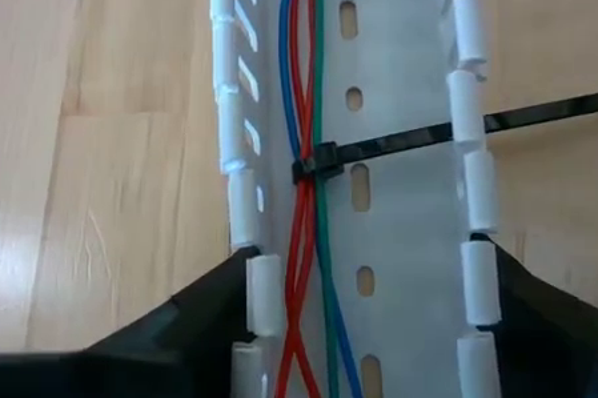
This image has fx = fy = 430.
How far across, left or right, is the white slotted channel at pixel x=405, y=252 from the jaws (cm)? 1.3 centimeters to the right
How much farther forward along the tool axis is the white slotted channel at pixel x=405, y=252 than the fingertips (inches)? 0.4 inches
